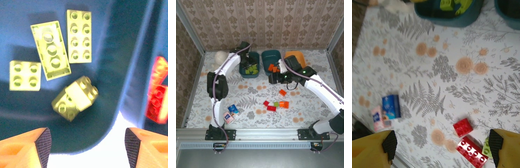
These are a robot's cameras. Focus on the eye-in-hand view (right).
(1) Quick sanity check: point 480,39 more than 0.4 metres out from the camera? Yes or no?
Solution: No.
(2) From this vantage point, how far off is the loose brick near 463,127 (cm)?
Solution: 29.8
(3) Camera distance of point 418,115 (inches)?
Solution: 15.3
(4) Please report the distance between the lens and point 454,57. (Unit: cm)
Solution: 34.5
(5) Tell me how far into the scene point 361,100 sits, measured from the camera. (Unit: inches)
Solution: 21.3
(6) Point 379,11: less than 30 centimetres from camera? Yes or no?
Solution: No.
